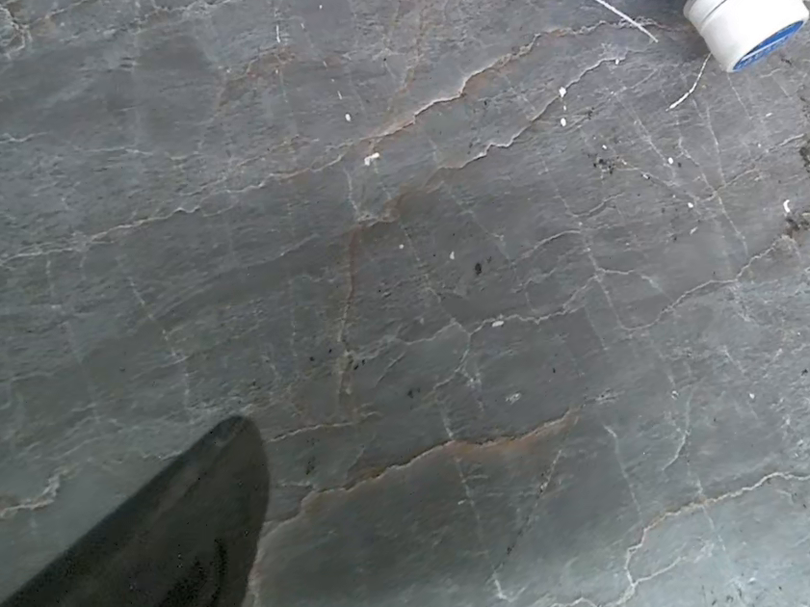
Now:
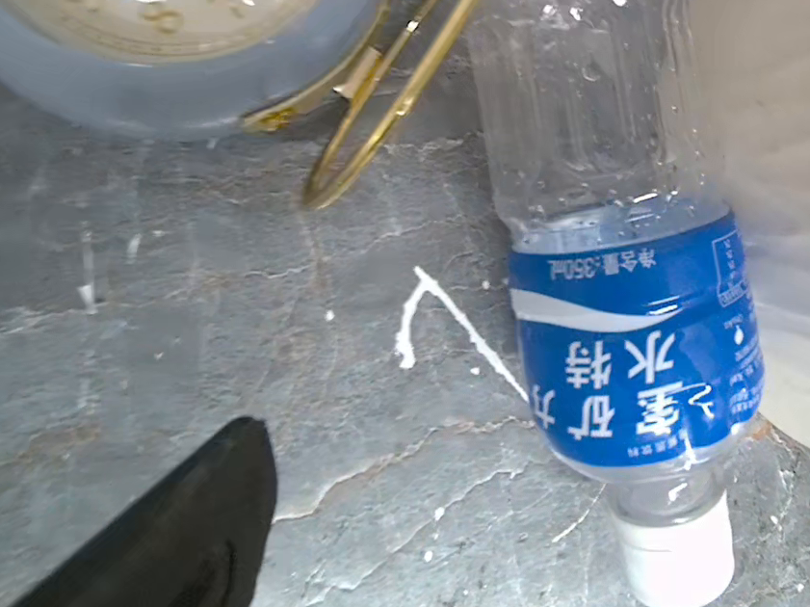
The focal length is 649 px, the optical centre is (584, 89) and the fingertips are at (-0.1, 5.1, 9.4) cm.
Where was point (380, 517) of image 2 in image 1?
[515, 97]
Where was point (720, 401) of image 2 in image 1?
out of view
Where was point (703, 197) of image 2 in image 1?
out of view
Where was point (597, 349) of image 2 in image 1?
out of view
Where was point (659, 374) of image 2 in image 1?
out of view
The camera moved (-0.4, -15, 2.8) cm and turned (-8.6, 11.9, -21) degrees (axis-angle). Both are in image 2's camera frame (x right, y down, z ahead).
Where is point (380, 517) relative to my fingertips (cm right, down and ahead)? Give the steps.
In image 1: (515, 97)
Lens distortion: small
Corrected for the turn = (515, 97) rotated by (8.6, -11.9, 21) degrees = (395, -53)
Disparity in y = -53 − 517 = -570 px
Pixels from centre = -53 − 89 = -142 px
Depth = (focal length × move down − pixels from centre × move ahead) ÷ disparity = (649 × (-15) − (-142) × 2.8) ÷ (-570) = (-9735 − (-397.6)) ÷ (-570) = -9337.4 ÷ (-570) = 16.4 cm
Right of the camera ≈ -5.2 cm
Down from the camera ≈ 10.2 cm
From the fingertips = (right, down, depth) − fingertips = (-5.2, 10.2, 16.4) − (-0.1, 5.1, 9.4) = (-5.1, 5.1, 7.0) cm
Is that point where the fingertips would close? no
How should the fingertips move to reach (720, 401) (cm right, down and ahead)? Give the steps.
In image 1: out of view, so can't triangulate
Depth by eye ≈ 15.1 cm
Right of the camera ≈ 3.2 cm
Down from the camera ≈ 6.8 cm
From the fingertips = (right, down, depth) − fingertips = (3.2, 6.8, 15.1) − (-0.1, 5.1, 9.4) = (3.3, 1.7, 5.7) cm
Is that point where the fingertips would close? no
